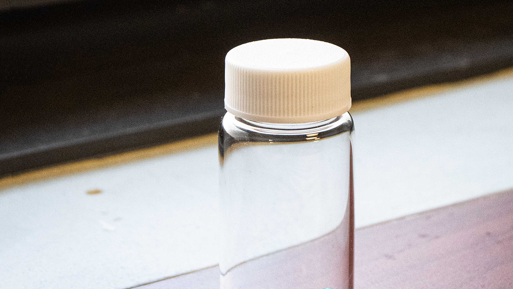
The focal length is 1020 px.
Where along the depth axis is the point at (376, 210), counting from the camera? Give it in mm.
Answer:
approx. 295 millimeters
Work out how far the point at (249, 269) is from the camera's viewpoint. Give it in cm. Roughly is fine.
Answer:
approx. 24 centimeters
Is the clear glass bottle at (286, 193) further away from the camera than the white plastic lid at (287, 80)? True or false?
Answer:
true
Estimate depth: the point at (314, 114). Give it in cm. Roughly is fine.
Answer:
approx. 20 centimeters
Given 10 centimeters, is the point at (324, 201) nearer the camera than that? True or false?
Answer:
false
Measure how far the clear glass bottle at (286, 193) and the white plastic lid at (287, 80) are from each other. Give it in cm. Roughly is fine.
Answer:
approx. 5 centimeters
